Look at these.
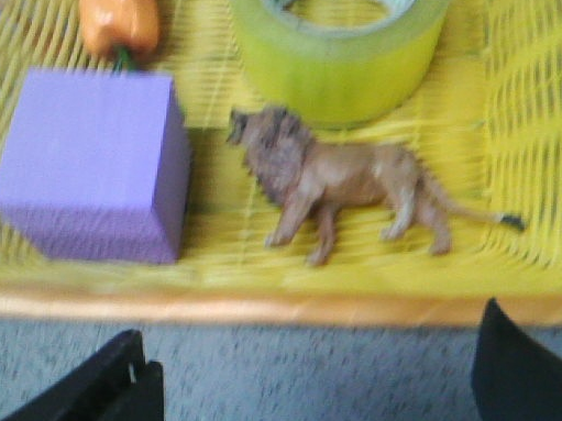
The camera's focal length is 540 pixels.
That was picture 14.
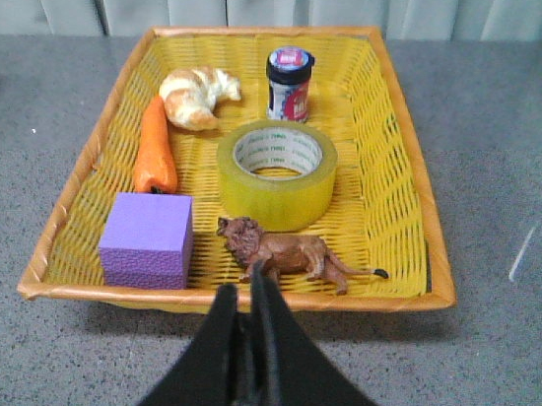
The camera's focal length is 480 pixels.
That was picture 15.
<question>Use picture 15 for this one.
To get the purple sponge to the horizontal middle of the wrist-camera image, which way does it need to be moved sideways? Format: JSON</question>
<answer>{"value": "right"}</answer>
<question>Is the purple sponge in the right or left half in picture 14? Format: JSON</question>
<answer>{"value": "left"}</answer>
